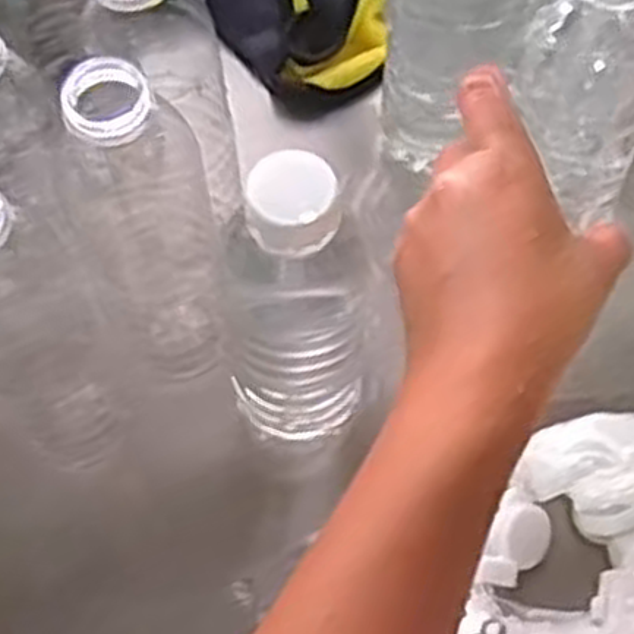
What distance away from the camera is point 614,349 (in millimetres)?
578

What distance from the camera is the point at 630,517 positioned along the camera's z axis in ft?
1.654

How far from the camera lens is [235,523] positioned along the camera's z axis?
0.542m

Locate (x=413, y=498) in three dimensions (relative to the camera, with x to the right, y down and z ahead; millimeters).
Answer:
(31, 59, 351)

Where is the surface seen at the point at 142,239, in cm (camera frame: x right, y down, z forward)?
(-8.7, -3.8, 54.9)

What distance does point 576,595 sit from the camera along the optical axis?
1.683ft

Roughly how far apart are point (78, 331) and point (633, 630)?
294 mm

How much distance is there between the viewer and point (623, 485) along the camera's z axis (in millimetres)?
498

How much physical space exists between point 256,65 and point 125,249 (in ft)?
0.537

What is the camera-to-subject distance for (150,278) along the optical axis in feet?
1.814

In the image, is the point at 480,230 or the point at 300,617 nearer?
the point at 300,617

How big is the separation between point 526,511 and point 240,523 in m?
0.140

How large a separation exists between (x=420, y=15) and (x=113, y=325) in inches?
8.67

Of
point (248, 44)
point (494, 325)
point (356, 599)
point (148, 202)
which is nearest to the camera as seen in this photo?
point (356, 599)

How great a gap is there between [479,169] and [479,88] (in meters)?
0.036

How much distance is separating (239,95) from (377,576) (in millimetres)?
378

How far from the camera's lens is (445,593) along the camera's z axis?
1.141ft

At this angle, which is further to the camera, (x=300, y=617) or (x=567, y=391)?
(x=567, y=391)

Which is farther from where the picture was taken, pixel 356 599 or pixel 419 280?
pixel 419 280

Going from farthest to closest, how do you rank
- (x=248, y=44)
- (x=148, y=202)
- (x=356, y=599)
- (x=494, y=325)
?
1. (x=248, y=44)
2. (x=148, y=202)
3. (x=494, y=325)
4. (x=356, y=599)

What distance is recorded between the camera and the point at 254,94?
2.130ft

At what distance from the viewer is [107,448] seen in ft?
1.809

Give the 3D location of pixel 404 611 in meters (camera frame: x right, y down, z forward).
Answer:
(0.028, 0.092, 0.340)
